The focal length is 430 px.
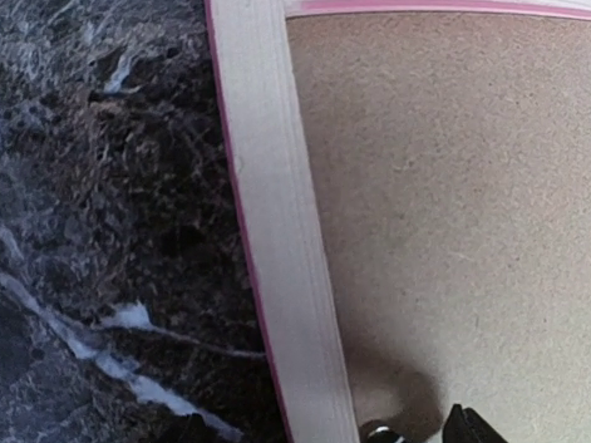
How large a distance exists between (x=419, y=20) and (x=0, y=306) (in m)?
0.13

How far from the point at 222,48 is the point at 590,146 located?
112mm

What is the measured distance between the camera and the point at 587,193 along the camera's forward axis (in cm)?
11.2

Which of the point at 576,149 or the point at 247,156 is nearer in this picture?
the point at 247,156

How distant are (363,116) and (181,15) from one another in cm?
4.9

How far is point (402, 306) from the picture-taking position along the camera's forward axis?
10.1 centimetres

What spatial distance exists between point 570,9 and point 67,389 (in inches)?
6.96

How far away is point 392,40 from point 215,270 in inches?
2.74

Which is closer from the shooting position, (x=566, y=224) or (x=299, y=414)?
(x=299, y=414)

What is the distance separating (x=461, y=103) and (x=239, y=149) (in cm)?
5.9

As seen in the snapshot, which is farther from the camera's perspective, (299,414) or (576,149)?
(576,149)

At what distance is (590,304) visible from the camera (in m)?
0.11

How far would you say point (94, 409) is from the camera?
0.305ft

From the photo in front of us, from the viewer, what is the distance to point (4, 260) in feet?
0.28

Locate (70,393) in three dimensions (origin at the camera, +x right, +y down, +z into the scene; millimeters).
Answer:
(-56, 43, 91)

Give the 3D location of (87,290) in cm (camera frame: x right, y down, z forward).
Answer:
(-4.8, 1.6, 9.1)

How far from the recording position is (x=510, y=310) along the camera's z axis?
107mm

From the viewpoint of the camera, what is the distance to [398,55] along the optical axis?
0.323ft

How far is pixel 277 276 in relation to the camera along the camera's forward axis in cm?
8.5

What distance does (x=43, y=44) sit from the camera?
0.277 ft

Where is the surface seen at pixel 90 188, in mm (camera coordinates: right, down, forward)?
(-46, -7, 90)
